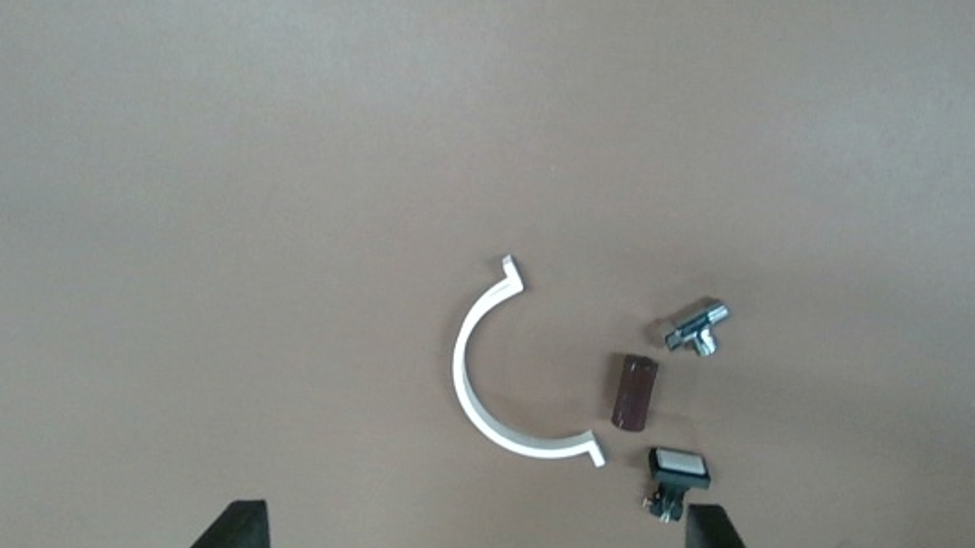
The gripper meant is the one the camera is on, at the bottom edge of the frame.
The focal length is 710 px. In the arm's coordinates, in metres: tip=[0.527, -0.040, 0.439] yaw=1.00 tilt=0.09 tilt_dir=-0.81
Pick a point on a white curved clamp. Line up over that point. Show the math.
White curved clamp: at (509, 286)
Where the gripper would land: (520, 259)
Gap right in the picture ≈ -0.010 m
Gap up in the picture ≈ -0.020 m
Picture right, in the arm's axes = (cos(yaw), sin(yaw)) = (cos(1.00), sin(1.00)) = (0.540, 0.841)
Picture up, in the arm's axes = (-sin(yaw), cos(yaw)) = (-0.841, 0.540)
Move = gap right × picture right + gap up × picture up = -0.010 × (0.540, 0.841) + (-0.020) × (-0.841, 0.540) = (0.011, -0.019) m
New position = tip + move = (0.527, -0.040) + (0.011, -0.019) = (0.538, -0.059) m
Length of the move = √(0.011² + (-0.019)²) = 0.022 m
Lined up to begin with (within 0.02 m)? 0.022 ≥ 0.02, so no
